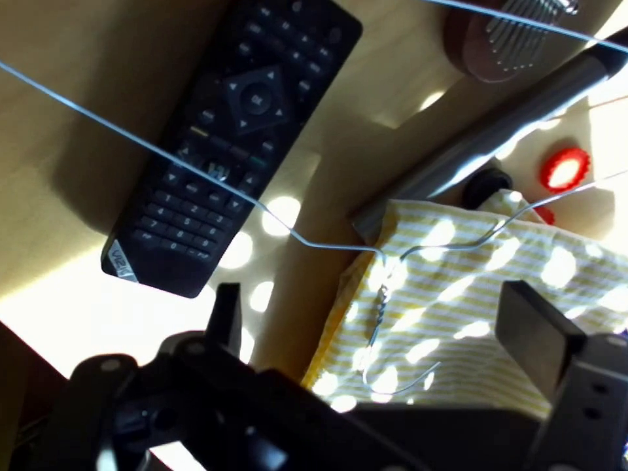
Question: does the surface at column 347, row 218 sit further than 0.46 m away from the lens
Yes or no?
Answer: no

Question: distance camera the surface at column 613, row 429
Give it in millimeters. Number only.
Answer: 84

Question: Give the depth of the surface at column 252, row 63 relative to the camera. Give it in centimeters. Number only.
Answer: 20

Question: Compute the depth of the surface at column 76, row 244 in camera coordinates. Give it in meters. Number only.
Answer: 0.25

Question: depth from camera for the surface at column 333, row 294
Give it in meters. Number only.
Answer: 0.32

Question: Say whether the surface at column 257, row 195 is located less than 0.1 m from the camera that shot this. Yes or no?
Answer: no

